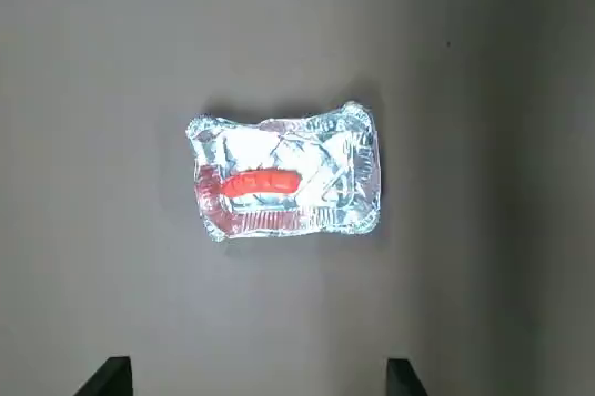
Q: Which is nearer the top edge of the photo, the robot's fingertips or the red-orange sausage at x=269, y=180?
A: The red-orange sausage at x=269, y=180
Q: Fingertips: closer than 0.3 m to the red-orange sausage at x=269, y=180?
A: No
